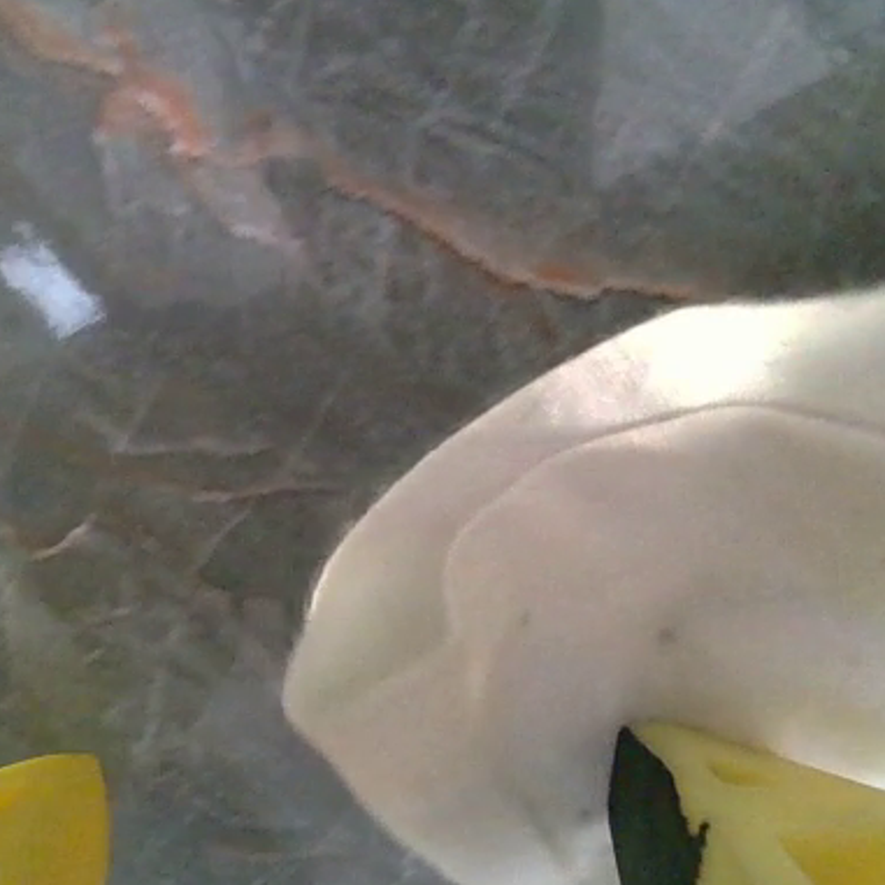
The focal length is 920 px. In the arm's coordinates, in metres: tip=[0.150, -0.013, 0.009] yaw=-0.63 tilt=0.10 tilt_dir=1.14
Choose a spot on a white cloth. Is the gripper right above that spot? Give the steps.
White cloth: pixel (797, 528)
Where the gripper would land: (356, 758)
Error right in the image ≈ 0.041 m
Error up in the image ≈ 0.027 m
Image right, in the arm's axes = (cos(yaw), sin(yaw)) = (cos(-0.63), sin(-0.63)) = (0.808, -0.589)
Image up, in the arm's axes = (-sin(yaw), cos(yaw)) = (0.589, 0.808)
Move = error right × image right + error up × image up = 0.041 × (0.808, -0.589) + 0.027 × (0.589, 0.808) = (0.049, -0.002) m
Target = tip + move = (0.150, -0.013) + (0.049, -0.002) = (0.199, -0.015) m
Length of the move = √(0.049² + (-0.002)²) = 0.049 m
Lined up (within 0.02 m)? 0.049 ≥ 0.02, so no
